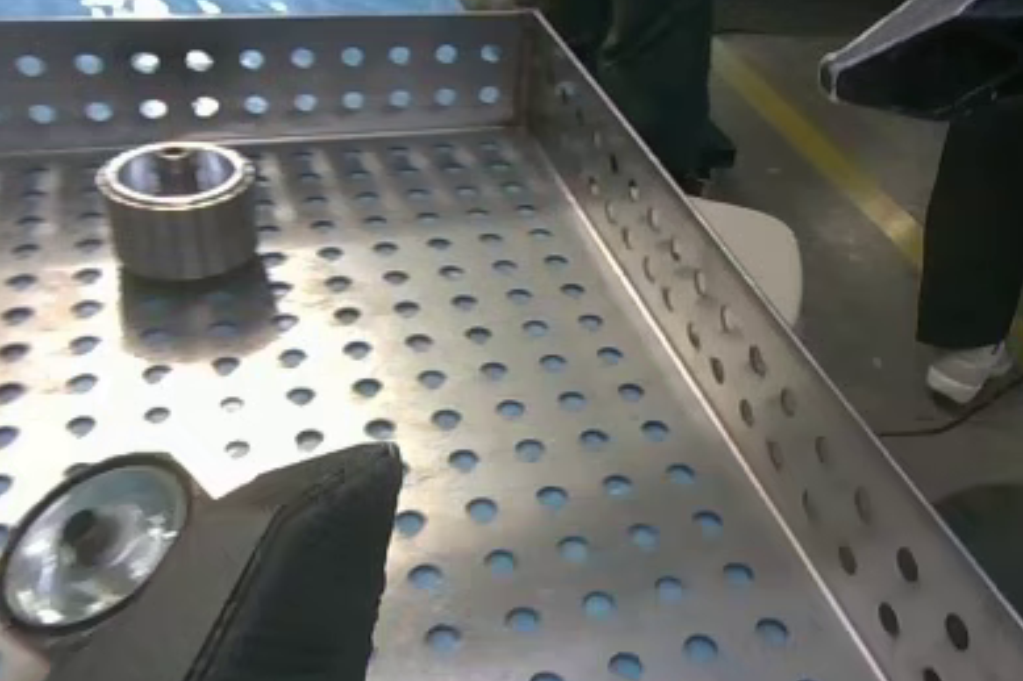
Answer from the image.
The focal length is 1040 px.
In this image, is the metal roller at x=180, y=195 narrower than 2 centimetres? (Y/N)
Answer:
N
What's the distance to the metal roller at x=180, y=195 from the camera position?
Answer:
approx. 27.4 centimetres
